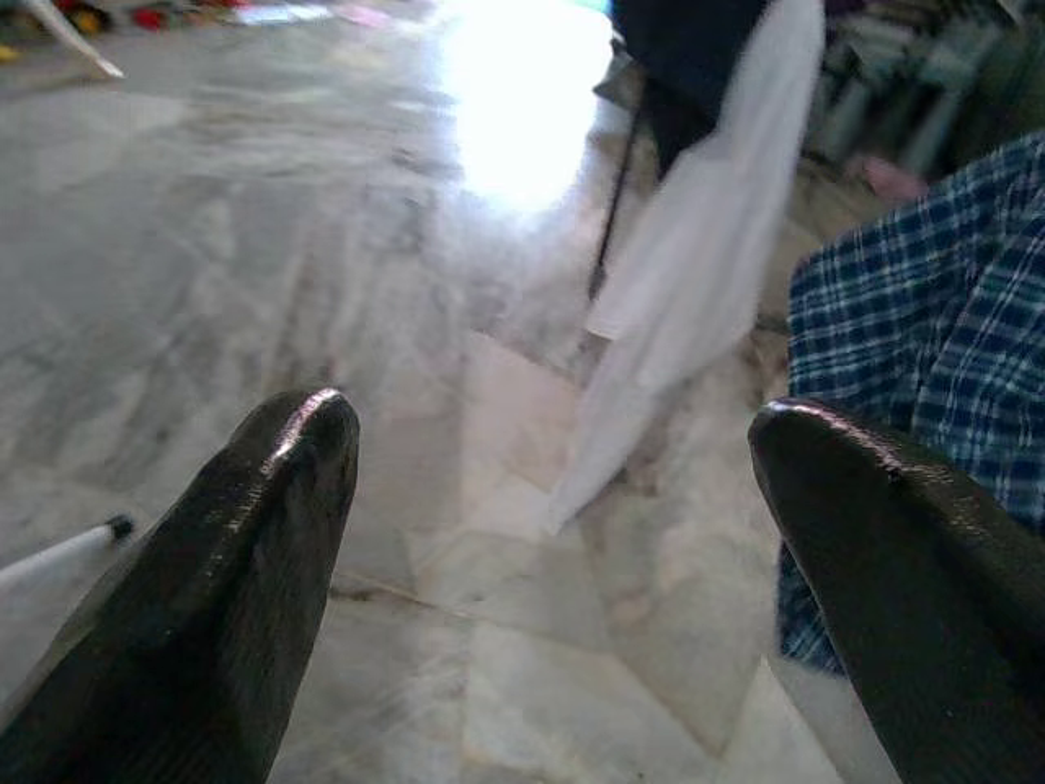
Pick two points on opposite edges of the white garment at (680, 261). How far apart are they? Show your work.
Physical size ≈ 12.5 cm
Opposite edges: (632, 232), (755, 306)
Apparent size = √((755 − 632)² + (306 − 232)²) = 144 px
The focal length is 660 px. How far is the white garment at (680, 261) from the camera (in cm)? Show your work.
Depth = focal length × physical size / apparent size = 660 × 12.5 / 144 = 57.3 cm
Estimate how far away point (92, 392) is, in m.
0.974
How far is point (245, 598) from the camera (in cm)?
6.2
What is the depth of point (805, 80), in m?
0.460
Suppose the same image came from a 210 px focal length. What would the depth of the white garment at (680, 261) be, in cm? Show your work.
Depth = focal length × physical size / apparent size = 210 × 12.5 / 144 = 18.2 cm
